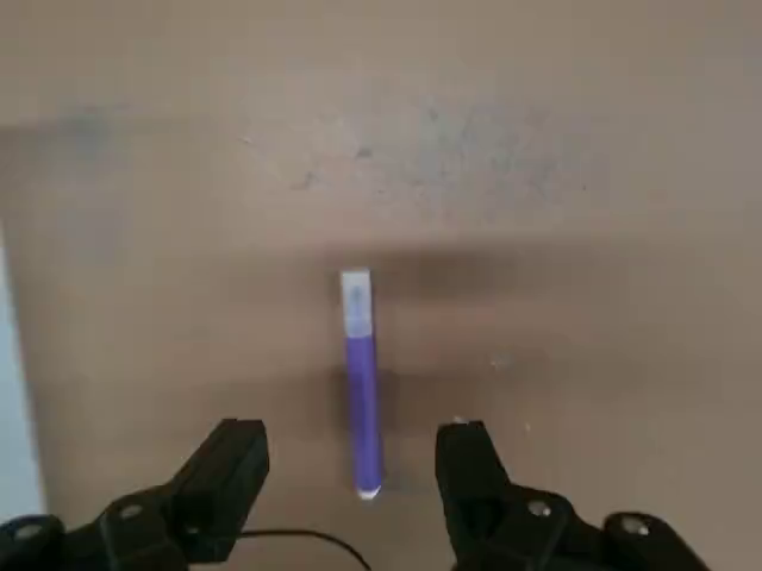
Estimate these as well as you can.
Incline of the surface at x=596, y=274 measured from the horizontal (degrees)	0 degrees
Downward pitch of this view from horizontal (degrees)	80 degrees
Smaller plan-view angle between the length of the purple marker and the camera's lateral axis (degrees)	86 degrees
